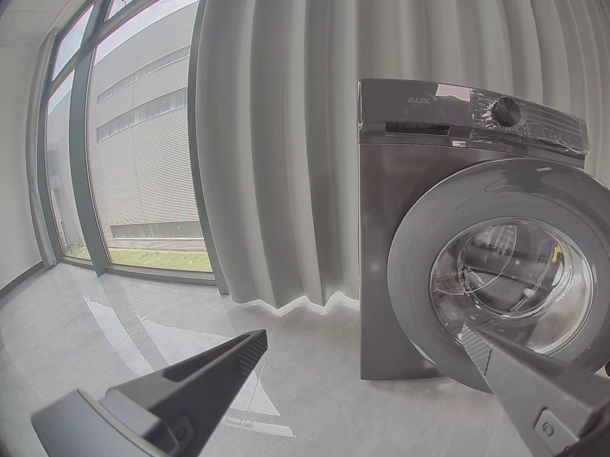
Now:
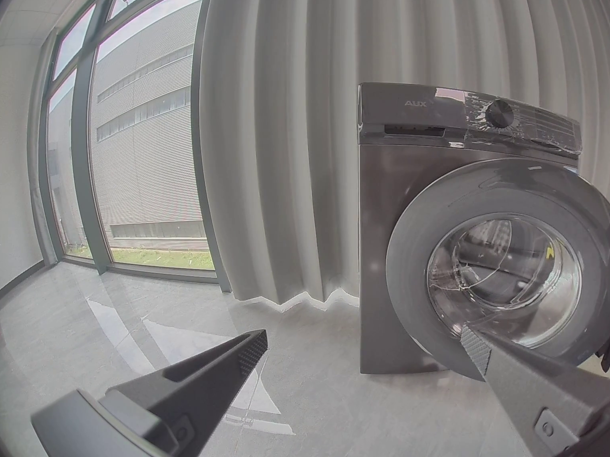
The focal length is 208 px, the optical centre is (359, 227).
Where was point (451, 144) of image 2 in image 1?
[455, 143]
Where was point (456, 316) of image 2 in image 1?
[460, 323]
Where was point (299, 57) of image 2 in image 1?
[297, 54]
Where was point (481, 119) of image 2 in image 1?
[487, 117]
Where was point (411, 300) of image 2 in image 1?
[413, 306]
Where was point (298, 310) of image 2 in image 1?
[297, 314]
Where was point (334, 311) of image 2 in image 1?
[334, 314]
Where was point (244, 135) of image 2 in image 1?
[241, 134]
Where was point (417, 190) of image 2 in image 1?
[420, 191]
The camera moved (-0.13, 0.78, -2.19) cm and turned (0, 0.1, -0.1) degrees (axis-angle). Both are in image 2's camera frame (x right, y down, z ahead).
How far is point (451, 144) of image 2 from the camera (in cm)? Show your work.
Match in image 1: (455, 143)
Lens distortion: too large to triangulate
Estimated depth ≈ 37.9 cm
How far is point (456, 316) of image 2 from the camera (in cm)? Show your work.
Match in image 1: (460, 323)
Lens distortion: too large to triangulate
Estimated depth ≈ 49.3 cm
